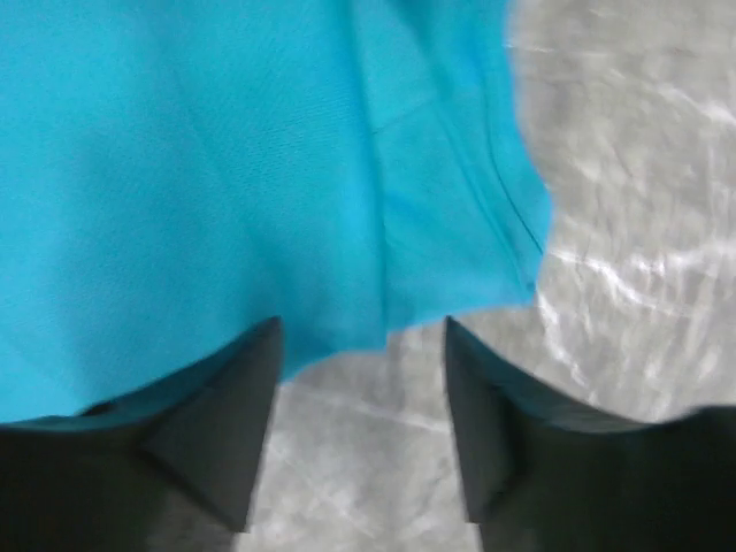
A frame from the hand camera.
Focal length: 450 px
Prompt: Suppose you drive the end effector forward by 3 centimetres. Would you still come up short of the teal cloth at [146, 217]? Reply YES or NO.
Response: NO

Prompt: Looking at the image, how far left or right of the fingertips is the teal cloth at [146, 217]? Answer in centimeters. No need to be exact. Don't use digits.
Response: left: six centimetres

